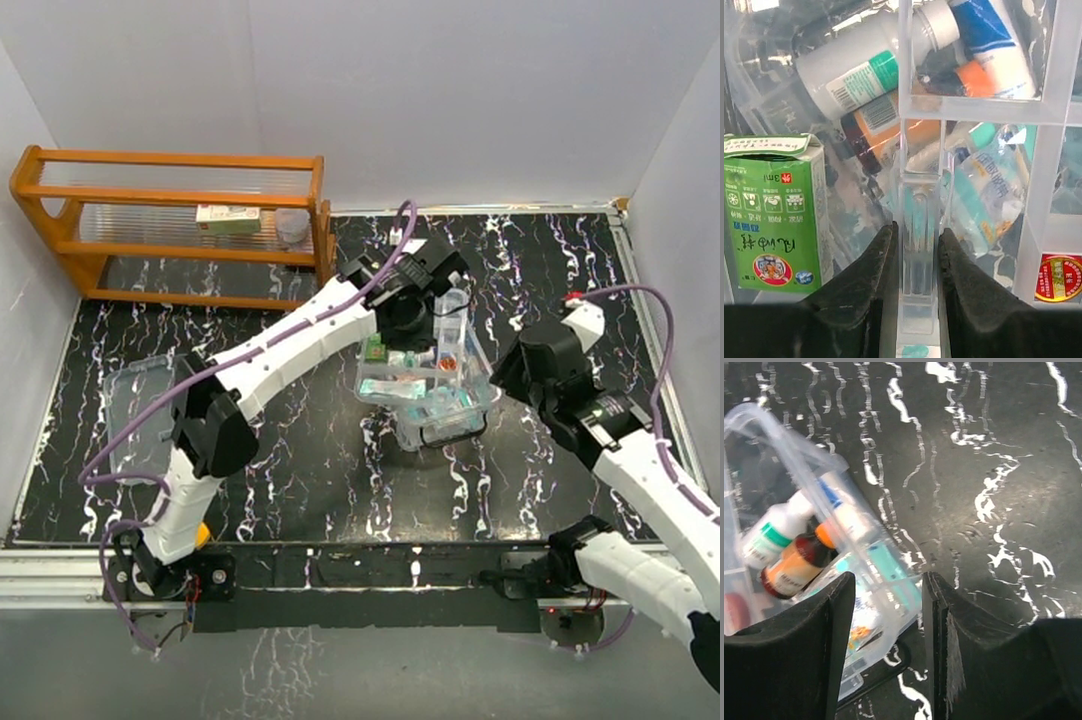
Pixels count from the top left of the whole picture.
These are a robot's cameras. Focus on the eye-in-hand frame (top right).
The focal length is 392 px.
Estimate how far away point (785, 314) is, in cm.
3.4
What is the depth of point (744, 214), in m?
0.166
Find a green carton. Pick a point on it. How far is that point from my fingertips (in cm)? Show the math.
Where the fingertips would meet: at (918, 233), depth ~ 14.9 cm
Green carton: at (773, 214), depth ~ 16.8 cm
Ahead = object depth - fingertip depth = 16.8 - 14.9 = 1.9 cm
Right of the fingertips ~ -6.3 cm
Down from the fingertips ~ -0.6 cm
Total distance = sqrt(ahead**2 + right**2 + down**2) = sqrt(1.9**2 + (-6.3)**2 + (-0.6)**2) = 6.6 cm
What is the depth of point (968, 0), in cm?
26.5
